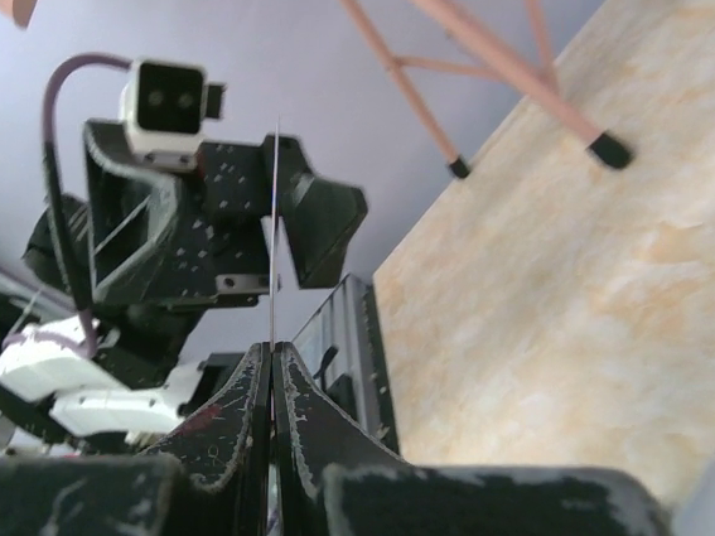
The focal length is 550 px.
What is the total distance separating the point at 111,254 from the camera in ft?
0.790

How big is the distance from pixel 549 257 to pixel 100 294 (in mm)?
322

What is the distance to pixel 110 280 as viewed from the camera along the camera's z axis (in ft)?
0.750

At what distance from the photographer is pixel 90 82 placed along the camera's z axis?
62.4 cm

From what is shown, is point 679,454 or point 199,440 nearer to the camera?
point 199,440

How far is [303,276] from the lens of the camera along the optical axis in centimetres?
28.0

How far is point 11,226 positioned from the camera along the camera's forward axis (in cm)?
71.2

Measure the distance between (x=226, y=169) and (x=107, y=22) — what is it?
42.2cm

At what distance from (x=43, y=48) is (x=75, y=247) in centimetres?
42.3

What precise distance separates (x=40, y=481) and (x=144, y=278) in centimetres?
21.3

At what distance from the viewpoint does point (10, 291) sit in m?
0.757

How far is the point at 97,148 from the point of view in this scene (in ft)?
0.834

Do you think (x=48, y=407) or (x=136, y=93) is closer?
(x=136, y=93)

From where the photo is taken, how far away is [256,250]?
30.4 cm

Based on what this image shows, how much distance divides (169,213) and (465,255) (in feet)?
1.231

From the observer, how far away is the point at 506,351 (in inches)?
16.06

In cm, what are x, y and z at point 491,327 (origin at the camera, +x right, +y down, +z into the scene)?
(10.2, 4.6, 44.0)

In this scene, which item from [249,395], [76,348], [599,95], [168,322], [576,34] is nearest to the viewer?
[249,395]

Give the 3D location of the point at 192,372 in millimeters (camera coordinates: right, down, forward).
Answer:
(-146, 92, 465)

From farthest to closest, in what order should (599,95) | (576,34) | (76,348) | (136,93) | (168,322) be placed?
(576,34)
(599,95)
(76,348)
(168,322)
(136,93)

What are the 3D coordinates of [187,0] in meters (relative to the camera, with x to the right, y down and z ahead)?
(-0.191, -0.300, 0.593)

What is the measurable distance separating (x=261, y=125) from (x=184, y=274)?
1.457 feet
